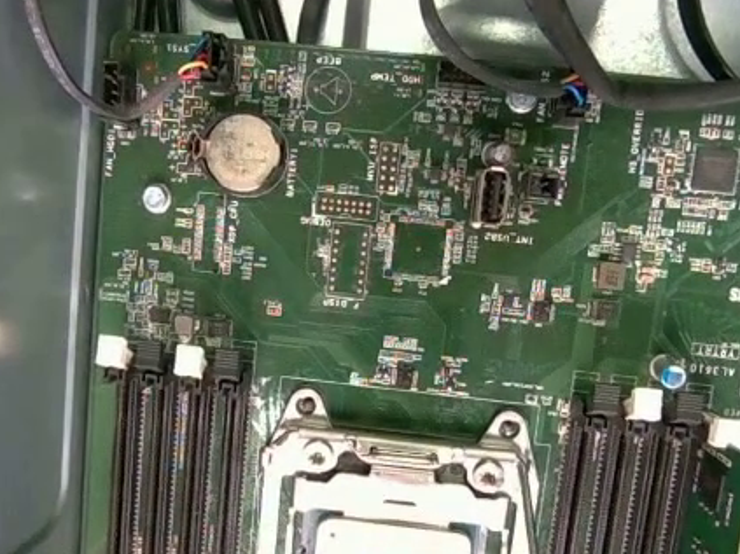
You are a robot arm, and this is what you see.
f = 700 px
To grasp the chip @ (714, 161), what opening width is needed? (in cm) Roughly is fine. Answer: 1 cm.
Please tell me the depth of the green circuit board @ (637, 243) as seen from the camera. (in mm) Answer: 182 mm.
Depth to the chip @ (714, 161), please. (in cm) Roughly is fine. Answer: 18 cm.
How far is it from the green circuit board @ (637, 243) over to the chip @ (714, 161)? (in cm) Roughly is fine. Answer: 3 cm.
